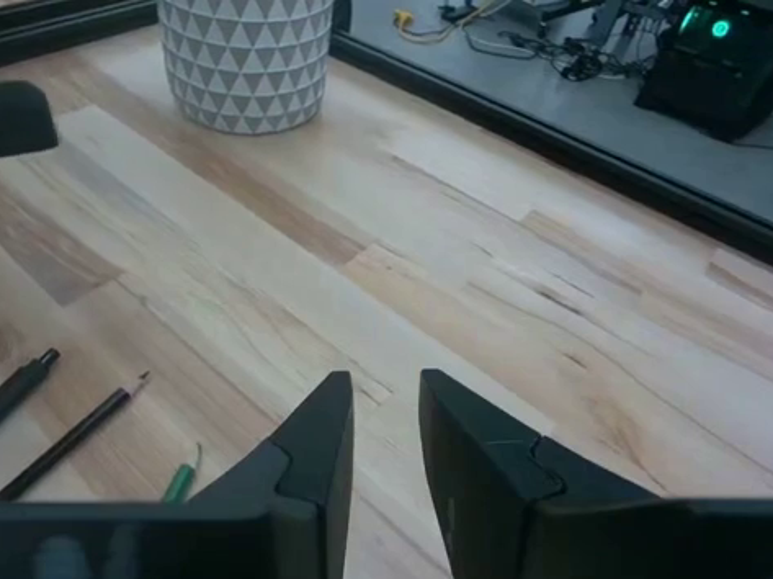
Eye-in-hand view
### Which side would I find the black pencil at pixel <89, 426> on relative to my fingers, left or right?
With respect to the fingers, the black pencil at pixel <89, 426> is located on the left.

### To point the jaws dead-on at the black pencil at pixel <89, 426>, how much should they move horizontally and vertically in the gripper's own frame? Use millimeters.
To center the black pencil at pixel <89, 426> on the tool axis, the gripper moves 124 mm to the left and 85 mm down.

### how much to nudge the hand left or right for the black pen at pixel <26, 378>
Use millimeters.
The horizontal offset in the image from the tool tip to the black pen at pixel <26, 378> is 158 mm to the left.

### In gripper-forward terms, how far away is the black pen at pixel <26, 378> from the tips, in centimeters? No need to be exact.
Counting only the direction the gripper points, the black pen at pixel <26, 378> is ahead of the jaw tips by 13 cm.

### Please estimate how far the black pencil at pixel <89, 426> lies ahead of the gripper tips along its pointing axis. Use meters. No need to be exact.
Only counting the approach direction, the black pencil at pixel <89, 426> is forward of the fingertip plane by 0.11 m.

